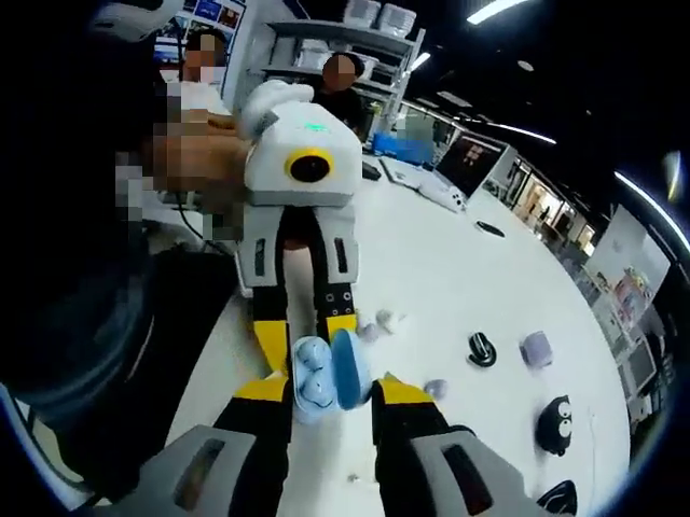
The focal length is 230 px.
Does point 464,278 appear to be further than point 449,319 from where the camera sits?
Yes

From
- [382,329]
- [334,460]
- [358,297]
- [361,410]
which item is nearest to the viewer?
[334,460]

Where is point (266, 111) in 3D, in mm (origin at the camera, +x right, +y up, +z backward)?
(-42, 97, -107)

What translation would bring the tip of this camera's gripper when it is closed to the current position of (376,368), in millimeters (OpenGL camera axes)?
(20, -20, -38)

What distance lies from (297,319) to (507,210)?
1369mm

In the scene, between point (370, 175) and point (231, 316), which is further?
point (370, 175)

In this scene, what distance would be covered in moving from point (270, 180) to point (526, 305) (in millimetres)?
438

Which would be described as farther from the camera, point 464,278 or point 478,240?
point 478,240

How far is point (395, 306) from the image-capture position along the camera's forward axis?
223 mm

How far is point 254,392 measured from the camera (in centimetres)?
8.5

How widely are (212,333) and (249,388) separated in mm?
86

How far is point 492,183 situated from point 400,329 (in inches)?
232.02

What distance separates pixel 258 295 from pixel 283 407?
7.5 cm

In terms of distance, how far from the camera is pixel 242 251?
0.14m

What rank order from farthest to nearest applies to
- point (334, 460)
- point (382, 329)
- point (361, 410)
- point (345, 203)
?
point (382, 329) > point (345, 203) > point (361, 410) > point (334, 460)

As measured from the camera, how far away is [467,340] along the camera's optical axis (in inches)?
8.24

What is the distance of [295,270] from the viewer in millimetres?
224

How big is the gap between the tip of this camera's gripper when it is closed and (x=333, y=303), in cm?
4.2

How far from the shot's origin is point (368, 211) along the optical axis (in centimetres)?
37.6

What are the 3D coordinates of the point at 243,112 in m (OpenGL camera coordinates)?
(-0.057, 0.099, -0.106)

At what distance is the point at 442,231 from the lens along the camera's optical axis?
1.341 feet

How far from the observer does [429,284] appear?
0.867ft

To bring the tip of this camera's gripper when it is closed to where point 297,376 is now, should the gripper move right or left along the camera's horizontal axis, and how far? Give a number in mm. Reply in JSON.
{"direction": "left", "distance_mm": 33}

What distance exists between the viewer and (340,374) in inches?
4.46

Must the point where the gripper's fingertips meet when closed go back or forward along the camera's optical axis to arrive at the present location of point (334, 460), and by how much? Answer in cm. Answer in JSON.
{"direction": "back", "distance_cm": 2.1}

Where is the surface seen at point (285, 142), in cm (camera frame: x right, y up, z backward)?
(-2.7, 6.8, -10.4)

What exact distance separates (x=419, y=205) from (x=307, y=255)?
14.00 inches
